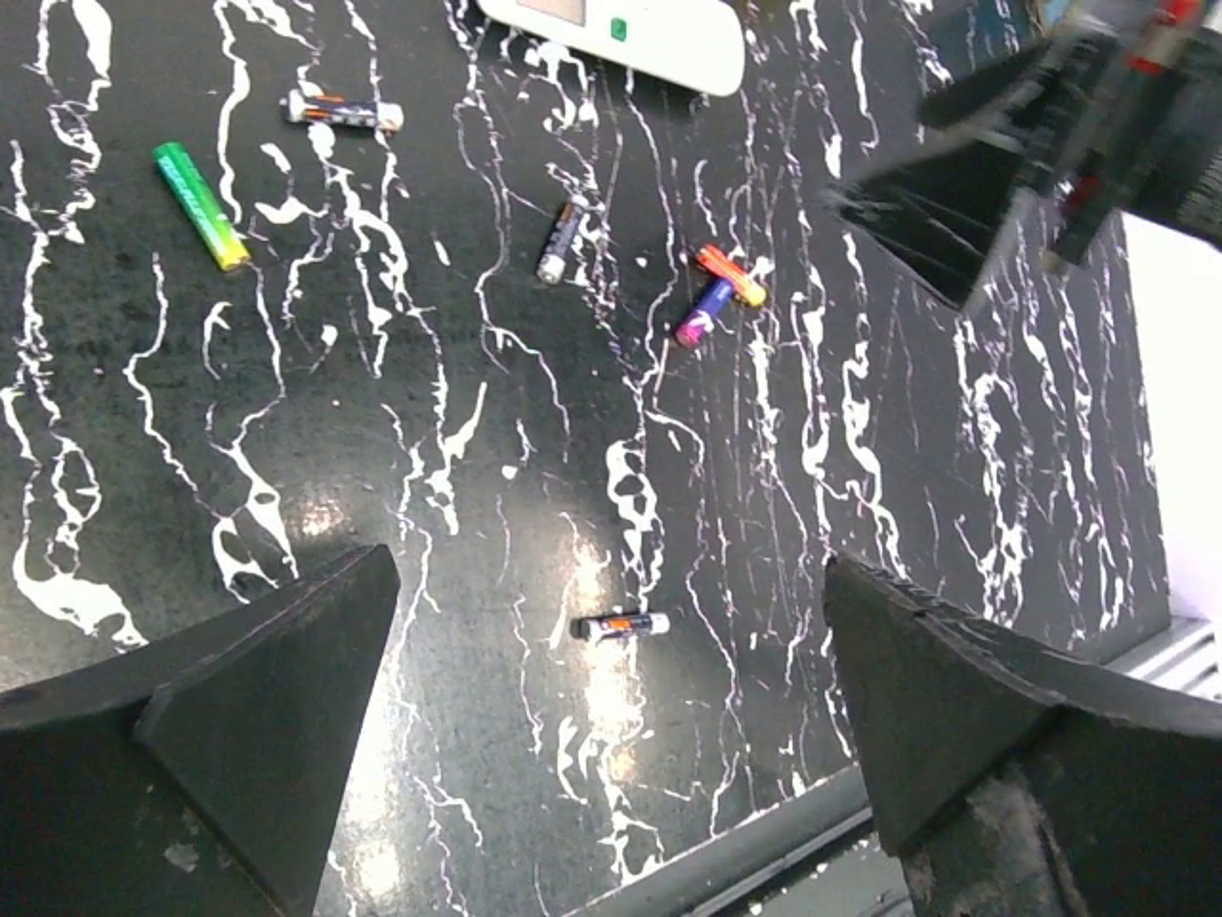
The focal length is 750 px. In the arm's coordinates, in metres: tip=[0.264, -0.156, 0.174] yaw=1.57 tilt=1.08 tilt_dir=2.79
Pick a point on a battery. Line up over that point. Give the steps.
Battery: at (193, 191)
Going straight down, the gripper lands at: (374, 549)
Offset right in the picture ≈ -0.071 m
Offset up in the picture ≈ 0.120 m
Picture right, in the arm's axes = (cos(yaw), sin(yaw)) = (cos(1.57), sin(1.57)) = (0.001, 1.000)
Picture up, in the arm's axes = (-sin(yaw), cos(yaw)) = (-1.000, 0.001)
Move = offset right × picture right + offset up × picture up = -0.071 × (0.001, 1.000) + 0.120 × (-1.000, 0.001) = (-0.120, -0.071) m
Target = tip + move = (0.264, -0.156) + (-0.120, -0.071) = (0.144, -0.227) m
Distance to move = √((-0.120)² + (-0.071)²) = 0.139 m
Lined up before the move (within 0.02 m)? 0.139 ≥ 0.02, so no
